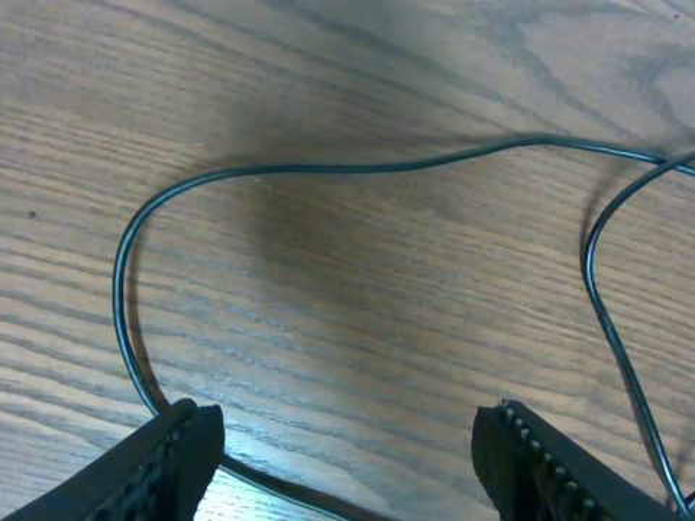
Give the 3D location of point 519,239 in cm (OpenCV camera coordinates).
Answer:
(8.9, -1.1, 24.2)

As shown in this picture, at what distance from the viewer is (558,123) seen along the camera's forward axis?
0.823 feet

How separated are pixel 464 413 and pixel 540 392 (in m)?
0.042

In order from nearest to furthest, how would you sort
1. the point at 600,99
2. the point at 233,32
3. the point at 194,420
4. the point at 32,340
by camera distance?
the point at 194,420 < the point at 32,340 < the point at 233,32 < the point at 600,99

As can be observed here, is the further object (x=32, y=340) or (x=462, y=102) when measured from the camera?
(x=462, y=102)

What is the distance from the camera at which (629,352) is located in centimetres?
24.4

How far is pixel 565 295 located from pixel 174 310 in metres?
0.195

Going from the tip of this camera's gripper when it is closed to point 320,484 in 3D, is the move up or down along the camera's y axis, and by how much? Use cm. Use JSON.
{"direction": "down", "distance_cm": 7.0}

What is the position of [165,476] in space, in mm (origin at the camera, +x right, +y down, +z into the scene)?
(-31, 37, 80)

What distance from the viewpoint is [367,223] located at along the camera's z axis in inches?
9.15

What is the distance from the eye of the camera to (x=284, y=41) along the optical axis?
9.28 inches

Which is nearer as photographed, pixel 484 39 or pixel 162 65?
pixel 162 65

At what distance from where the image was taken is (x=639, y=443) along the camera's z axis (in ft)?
0.789

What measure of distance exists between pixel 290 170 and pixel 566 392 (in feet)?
0.587

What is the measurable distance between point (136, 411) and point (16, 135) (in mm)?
138

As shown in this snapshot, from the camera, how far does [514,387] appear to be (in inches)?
9.23

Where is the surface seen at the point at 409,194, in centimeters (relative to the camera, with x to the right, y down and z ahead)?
(3.1, -3.3, 23.7)

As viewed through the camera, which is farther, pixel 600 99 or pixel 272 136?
pixel 600 99

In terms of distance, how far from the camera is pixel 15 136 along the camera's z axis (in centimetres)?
21.5

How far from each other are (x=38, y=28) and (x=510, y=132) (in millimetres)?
237

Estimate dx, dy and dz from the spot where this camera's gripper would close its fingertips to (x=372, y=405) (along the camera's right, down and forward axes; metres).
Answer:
(0.012, 0.036, 0.130)

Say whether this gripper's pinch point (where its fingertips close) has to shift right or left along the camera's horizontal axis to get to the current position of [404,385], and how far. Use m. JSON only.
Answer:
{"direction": "right", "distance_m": 0.028}

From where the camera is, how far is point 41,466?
20.4 centimetres

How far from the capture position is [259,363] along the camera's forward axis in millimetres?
220

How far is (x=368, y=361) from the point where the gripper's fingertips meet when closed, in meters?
0.133

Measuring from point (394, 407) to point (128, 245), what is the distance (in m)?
0.145

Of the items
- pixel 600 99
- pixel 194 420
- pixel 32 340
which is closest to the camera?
pixel 194 420
